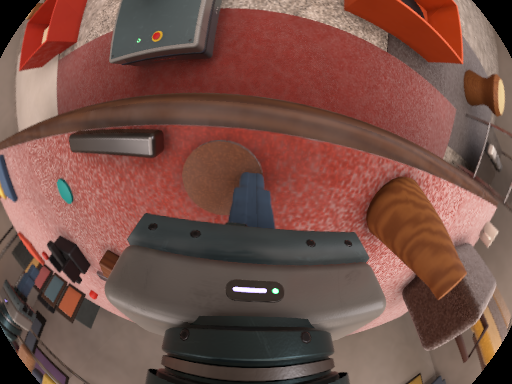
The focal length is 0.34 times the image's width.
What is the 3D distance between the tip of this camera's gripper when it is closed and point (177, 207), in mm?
93

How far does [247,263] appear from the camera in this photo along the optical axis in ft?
0.205

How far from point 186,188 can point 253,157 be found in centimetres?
7.5

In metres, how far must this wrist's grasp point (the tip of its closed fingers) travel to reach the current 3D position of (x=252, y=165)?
0.017

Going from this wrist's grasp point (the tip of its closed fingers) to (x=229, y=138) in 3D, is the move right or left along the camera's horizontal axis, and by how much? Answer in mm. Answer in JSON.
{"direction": "left", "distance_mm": 19}

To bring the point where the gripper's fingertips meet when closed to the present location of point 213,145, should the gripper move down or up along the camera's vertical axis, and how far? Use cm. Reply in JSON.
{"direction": "up", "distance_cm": 3.1}

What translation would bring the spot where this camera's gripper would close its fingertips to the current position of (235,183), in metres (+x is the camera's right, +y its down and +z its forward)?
(-0.015, 0.001, 0.001)

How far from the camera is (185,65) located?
25.77 inches

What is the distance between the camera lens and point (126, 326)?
1285mm

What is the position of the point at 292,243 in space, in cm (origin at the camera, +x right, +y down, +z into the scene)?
(1.6, 2.2, 7.2)

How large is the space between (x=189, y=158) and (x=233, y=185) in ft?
0.161

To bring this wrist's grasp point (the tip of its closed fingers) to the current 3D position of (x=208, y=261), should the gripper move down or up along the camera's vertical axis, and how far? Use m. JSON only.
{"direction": "down", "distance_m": 0.035}

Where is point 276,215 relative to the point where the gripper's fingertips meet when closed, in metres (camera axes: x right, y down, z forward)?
(0.027, 0.035, 0.028)

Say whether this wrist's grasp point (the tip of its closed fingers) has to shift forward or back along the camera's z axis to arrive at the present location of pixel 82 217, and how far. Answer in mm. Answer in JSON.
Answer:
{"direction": "forward", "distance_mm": 39}

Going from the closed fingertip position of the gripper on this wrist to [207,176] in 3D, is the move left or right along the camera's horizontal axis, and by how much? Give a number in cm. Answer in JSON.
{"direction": "left", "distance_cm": 4.2}

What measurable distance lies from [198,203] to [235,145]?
74 mm

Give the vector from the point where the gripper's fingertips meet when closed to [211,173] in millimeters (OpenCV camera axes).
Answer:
(-37, -8, -5)

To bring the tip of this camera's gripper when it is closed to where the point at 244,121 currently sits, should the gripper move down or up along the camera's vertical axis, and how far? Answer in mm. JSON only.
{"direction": "up", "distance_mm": 53}

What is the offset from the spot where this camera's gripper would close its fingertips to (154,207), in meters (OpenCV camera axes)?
(-0.119, 0.028, 0.023)

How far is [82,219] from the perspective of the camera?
206 mm
